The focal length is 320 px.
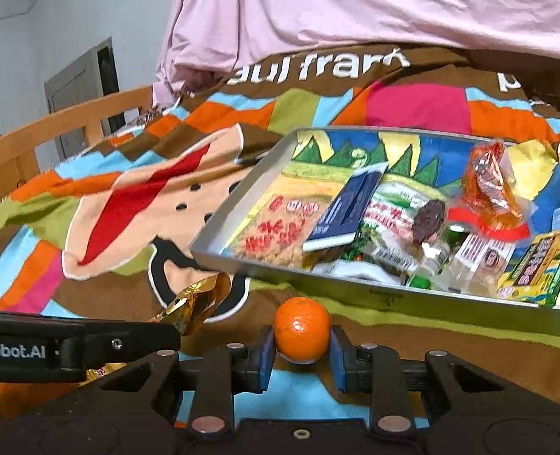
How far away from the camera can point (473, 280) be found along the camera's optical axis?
18.0 cm

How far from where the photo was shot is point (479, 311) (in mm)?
166

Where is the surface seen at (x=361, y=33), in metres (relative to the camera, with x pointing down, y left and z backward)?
(-0.374, -0.146, -0.510)

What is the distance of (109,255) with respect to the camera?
317mm

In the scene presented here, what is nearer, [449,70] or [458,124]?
[458,124]

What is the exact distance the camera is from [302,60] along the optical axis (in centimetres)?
52.1

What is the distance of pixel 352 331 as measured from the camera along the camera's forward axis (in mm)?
197

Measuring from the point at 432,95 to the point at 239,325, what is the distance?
1.281 ft

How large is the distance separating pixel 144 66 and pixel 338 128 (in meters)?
1.165

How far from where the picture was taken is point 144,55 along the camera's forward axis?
1137mm

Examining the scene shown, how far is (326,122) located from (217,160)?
0.525 ft

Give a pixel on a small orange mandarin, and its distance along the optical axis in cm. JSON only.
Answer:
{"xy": [301, 331], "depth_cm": 12.8}

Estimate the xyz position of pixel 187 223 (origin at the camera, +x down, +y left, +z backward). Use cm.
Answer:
(-0.6, 10.6, -35.4)

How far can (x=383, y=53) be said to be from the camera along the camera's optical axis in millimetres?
452

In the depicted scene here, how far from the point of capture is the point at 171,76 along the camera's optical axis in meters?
0.730

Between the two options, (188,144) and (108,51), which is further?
(108,51)

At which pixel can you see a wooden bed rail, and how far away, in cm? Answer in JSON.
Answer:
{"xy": [43, 133], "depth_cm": 50.5}

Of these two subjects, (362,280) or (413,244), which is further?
(413,244)

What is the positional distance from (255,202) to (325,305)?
0.579 ft

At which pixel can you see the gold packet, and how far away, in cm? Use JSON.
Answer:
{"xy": [196, 304], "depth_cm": 15.4}

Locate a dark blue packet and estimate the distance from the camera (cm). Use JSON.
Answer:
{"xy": [346, 210], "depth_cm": 26.5}

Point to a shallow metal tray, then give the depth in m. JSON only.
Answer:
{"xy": [387, 299], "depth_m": 0.199}
